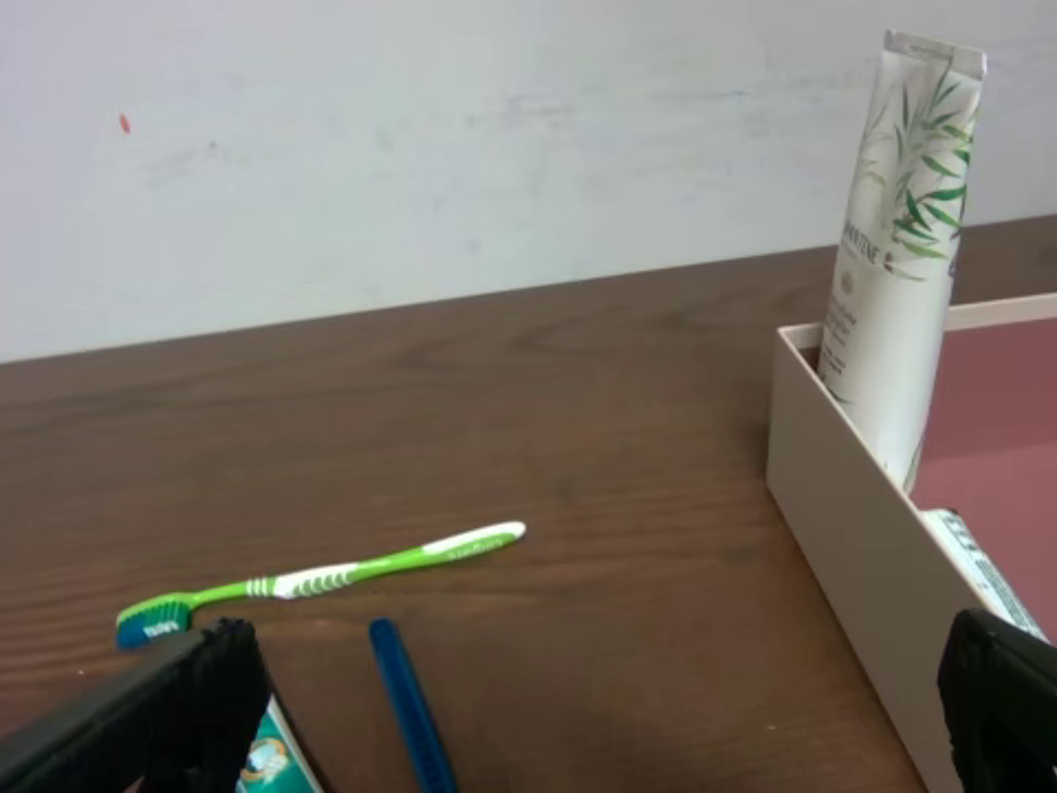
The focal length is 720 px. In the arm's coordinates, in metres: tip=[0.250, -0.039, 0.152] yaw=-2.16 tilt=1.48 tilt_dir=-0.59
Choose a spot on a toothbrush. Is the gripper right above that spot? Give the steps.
Toothbrush: pixel (327, 578)
Spot straight below the gripper: below the picture
Offset right in the picture ≈ -0.128 m
Offset up in the picture ≈ 0.175 m
Picture right, in the arm's axes = (cos(yaw), sin(yaw)) = (cos(-2.16), sin(-2.16)) = (-0.556, -0.831)
Picture up, in the arm's axes = (-sin(yaw), cos(yaw)) = (0.831, -0.556)
Move = offset right * picture right + offset up * picture up = -0.128 * (-0.556, -0.831) + 0.175 * (0.831, -0.556) = (0.217, 0.009) m
Target = tip + move = (0.250, -0.039) + (0.217, 0.009) = (0.467, -0.030) m
Distance to move = sqrt(0.217^2 + 0.009^2) = 0.217 m
Lined up (within 0.02 m)? 0.217 >= 0.02, so no
